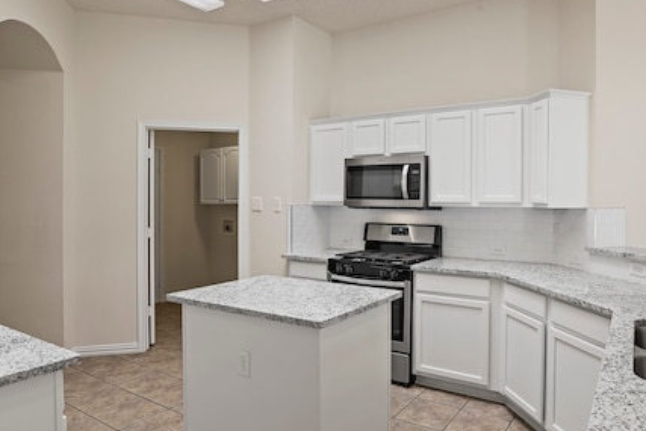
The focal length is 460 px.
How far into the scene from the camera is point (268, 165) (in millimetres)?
4486

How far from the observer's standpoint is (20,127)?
4.26 m

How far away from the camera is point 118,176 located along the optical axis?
175 inches

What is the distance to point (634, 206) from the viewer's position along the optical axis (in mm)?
2981

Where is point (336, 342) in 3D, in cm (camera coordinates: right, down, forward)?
(7, 57, 210)

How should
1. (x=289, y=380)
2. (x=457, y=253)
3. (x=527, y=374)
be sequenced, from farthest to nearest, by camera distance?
(x=457, y=253)
(x=527, y=374)
(x=289, y=380)

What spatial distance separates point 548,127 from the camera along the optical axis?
2.98 meters

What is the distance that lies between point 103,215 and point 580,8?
4.29 meters

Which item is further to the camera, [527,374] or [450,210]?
[450,210]

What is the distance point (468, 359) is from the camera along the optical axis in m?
3.21

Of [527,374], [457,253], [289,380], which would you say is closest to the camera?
[289,380]

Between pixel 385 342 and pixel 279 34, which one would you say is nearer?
pixel 385 342

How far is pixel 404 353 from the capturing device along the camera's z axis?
11.5 feet

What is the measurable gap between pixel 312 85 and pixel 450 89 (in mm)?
1354

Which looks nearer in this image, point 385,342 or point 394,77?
point 385,342

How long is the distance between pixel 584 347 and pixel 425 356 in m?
1.39

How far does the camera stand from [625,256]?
2.65m

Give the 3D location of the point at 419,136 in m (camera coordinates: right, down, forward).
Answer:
(0.82, -0.66, 3.74)

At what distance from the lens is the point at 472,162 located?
3460mm

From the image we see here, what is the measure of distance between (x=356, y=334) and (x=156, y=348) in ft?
9.90

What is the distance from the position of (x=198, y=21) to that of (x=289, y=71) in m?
1.02

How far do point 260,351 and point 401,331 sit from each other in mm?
1625

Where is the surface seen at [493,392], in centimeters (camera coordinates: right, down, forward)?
(121, 124, 313)
